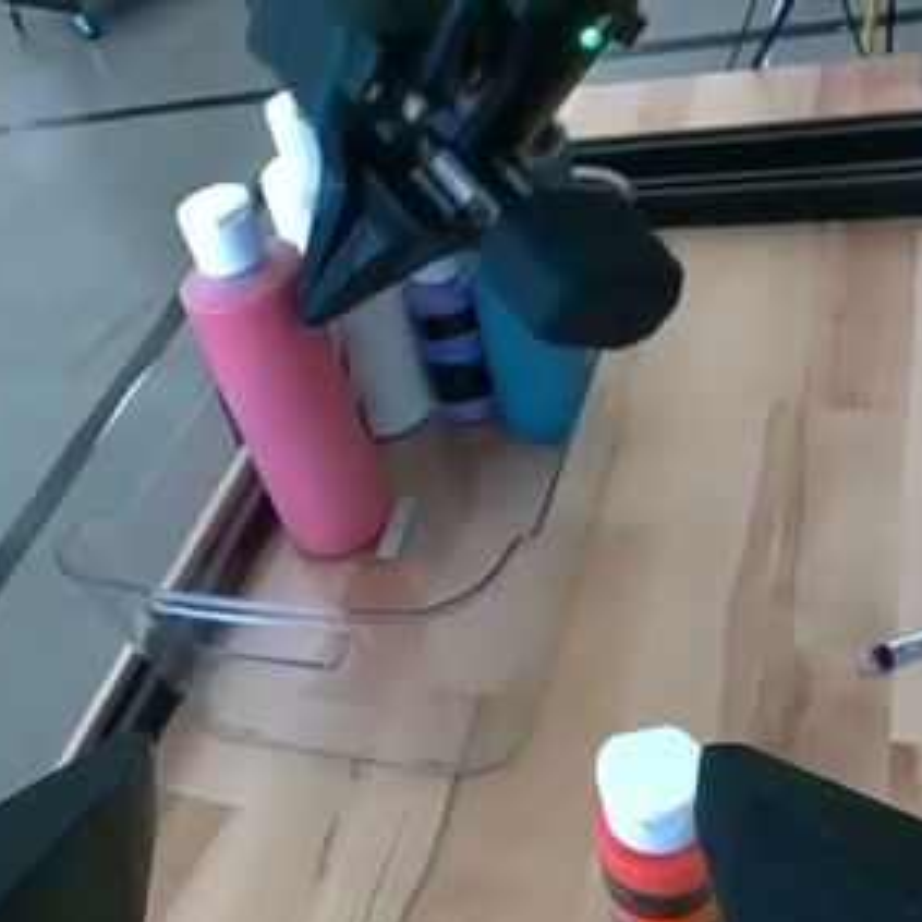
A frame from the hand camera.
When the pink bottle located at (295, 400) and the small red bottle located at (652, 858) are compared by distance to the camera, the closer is the small red bottle.
